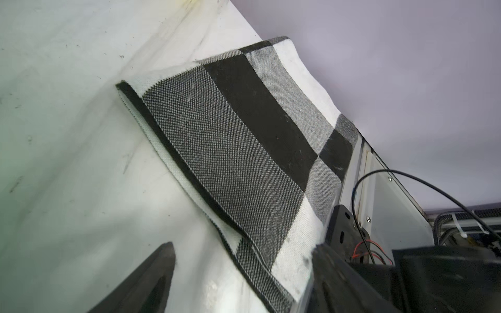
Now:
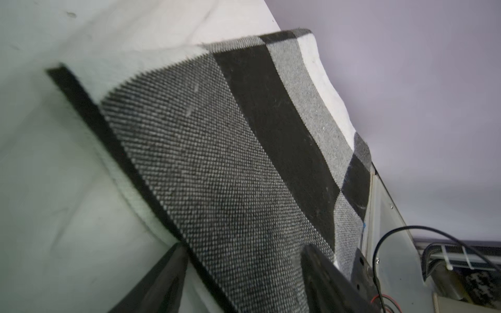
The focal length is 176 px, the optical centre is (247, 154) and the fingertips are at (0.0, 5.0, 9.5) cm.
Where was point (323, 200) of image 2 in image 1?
[295, 158]
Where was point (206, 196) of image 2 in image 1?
[203, 149]
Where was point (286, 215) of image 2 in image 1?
[263, 165]
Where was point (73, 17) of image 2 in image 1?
[122, 57]
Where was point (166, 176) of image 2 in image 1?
[178, 135]
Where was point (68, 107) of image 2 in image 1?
[126, 102]
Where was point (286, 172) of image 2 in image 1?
[263, 138]
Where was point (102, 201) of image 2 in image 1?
[144, 151]
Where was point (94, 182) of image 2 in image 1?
[140, 141]
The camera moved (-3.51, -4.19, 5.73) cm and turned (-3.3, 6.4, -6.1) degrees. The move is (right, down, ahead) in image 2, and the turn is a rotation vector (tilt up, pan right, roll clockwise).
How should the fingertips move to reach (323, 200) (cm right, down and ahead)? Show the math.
Same point in image 1: (295, 158)
Lens distortion: small
Corrected for the turn = (295, 158) rotated by (3.3, -6.4, 6.1) degrees = (274, 152)
Shift in x = 274 − 323 = -49 px
Pixels from centre = 274 − 247 = 27 px
Depth = (focal length × move right − pixels from centre × move ahead) / shift = (176 × (-3.51) − 27 × 5.73) / (-49) = (-617.76 − 154.71) / (-49) = -772.47 / (-49) = 15.8 cm
Right of the camera ≈ 6.8 cm
Down from the camera ≈ 3.9 cm
From the fingertips = (right, down, depth) − fingertips = (6.8, 3.9, 15.8) − (0.0, 5.0, 9.5) = (6.8, -1.1, 6.3) cm
Would closing now pinch that exact spot? no
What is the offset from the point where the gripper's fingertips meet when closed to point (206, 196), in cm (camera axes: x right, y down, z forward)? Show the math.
Same point in image 1: (203, 149)
Lens distortion: small
Corrected for the turn = (203, 149) rotated by (3.3, -6.4, 6.1) degrees = (183, 133)
Shift in y = 133 − 196 = -63 px
Pixels from centre = 133 − 154 = -21 px
Depth = (focal length × move down − pixels from centre × move ahead) / shift = (176 × (-4.19) − (-21) × 5.73) / (-63) = (-737.44 − (-120.33)) / (-63) = -617.11 / (-63) = 9.8 cm
Right of the camera = (x − centre x) × depth / focal length = (206 − 247) × 9.8 / 176 = -2.3 cm
Down from the camera = (y − centre y) × depth / focal length = (196 − 154) × 9.8 / 176 = 2.3 cm
From the fingertips = (right, down, depth) − fingertips = (-2.3, 2.3, 9.8) − (0.0, 5.0, 9.5) = (-2.3, -2.7, 0.3) cm
Would closing now pinch that exact spot? no
